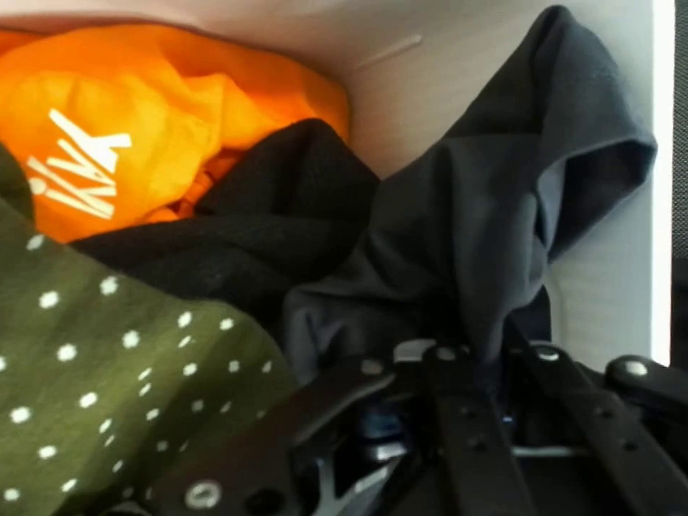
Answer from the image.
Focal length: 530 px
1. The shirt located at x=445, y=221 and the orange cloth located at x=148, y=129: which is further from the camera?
The orange cloth is farther.
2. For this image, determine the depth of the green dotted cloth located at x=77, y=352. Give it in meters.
Roughly 0.134 m from the viewpoint.
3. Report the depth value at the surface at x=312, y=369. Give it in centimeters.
Roughly 15.3 cm from the viewpoint.
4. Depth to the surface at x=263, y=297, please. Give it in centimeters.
Close to 16.7 cm.
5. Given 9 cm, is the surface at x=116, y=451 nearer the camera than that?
No.
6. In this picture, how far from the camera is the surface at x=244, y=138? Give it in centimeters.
About 18.7 cm.
